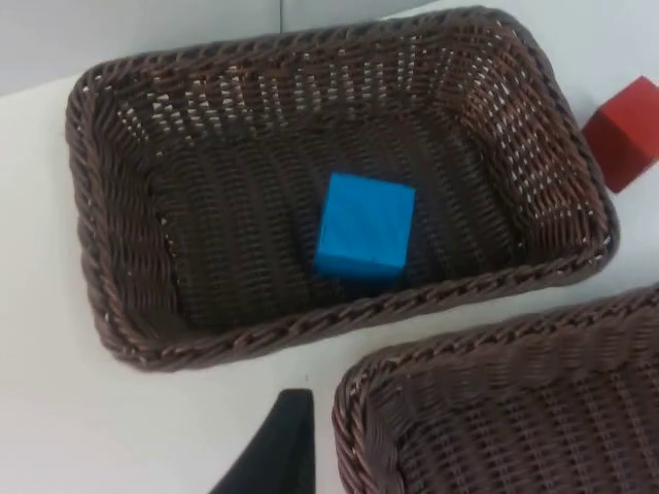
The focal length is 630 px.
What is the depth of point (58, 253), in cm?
39.8
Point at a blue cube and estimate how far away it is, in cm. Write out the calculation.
Position in the image: (365, 226)
Edge pixels: (356, 278), (374, 180)
Size in the image = √((374 − 356)² + (278 − 180)²) = 100 px
Real size ≈ 5.7 cm
Depth = focal length × real size / size in the image = 630 × 5.7 / 100 = 35.9 cm
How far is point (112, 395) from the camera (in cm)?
36.8
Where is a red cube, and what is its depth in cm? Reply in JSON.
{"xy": [624, 143], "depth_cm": 41.7}
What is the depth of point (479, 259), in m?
0.41
